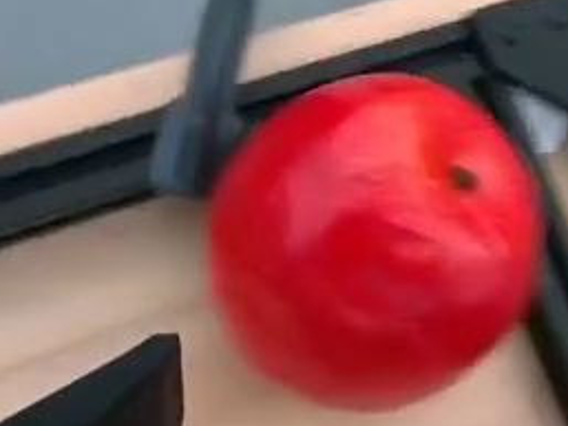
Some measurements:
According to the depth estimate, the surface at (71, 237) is 22.3 cm from the camera.
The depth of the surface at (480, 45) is 22.8 cm.
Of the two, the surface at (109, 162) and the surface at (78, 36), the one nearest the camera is the surface at (109, 162).
